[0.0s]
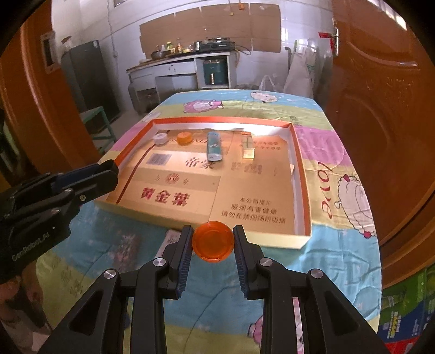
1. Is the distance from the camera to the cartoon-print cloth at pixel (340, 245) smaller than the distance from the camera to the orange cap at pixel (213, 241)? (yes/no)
No.
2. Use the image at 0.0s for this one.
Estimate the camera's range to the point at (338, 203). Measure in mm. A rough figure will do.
About 190mm.
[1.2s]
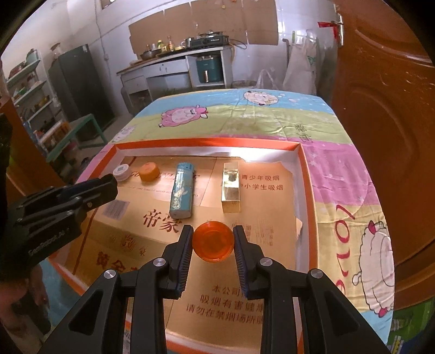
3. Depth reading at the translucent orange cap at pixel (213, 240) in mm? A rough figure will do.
About 116mm.
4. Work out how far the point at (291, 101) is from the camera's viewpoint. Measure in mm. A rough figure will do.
About 351mm.
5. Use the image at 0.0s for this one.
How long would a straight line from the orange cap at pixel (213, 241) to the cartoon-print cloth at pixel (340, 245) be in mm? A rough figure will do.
About 160mm.
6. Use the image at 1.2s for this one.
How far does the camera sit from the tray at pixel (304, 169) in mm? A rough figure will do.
About 165mm.
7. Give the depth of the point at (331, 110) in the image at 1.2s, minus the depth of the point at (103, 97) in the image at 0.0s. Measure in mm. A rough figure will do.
-1626mm.
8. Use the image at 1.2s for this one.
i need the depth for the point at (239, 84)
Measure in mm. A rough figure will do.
About 1514mm.
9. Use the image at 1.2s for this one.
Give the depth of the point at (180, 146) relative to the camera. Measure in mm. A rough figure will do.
About 234mm.
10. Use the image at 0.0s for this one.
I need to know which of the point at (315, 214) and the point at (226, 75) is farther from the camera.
The point at (226, 75).
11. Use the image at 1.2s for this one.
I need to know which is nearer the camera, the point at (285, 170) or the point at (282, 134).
The point at (285, 170).
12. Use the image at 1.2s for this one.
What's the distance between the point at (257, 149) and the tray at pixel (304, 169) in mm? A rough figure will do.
About 67mm.
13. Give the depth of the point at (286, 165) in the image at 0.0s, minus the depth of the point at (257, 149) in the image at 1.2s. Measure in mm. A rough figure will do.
34mm.
